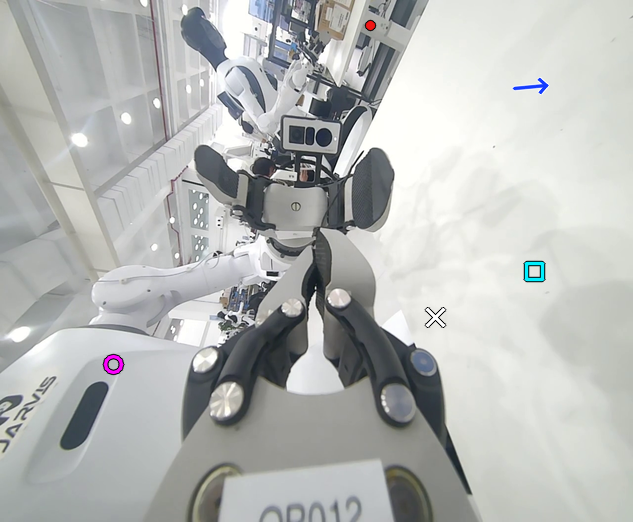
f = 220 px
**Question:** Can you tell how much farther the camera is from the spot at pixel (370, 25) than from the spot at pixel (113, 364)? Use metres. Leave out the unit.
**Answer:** 1.106

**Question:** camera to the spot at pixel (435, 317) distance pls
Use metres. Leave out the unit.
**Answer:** 0.245

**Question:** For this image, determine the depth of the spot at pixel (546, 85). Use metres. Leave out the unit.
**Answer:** 0.170

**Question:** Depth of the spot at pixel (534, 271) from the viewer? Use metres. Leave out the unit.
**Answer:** 0.164

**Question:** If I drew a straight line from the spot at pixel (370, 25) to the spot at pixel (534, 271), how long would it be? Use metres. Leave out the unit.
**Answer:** 1.903

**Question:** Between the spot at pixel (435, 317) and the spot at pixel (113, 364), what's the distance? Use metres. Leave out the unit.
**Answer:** 0.439

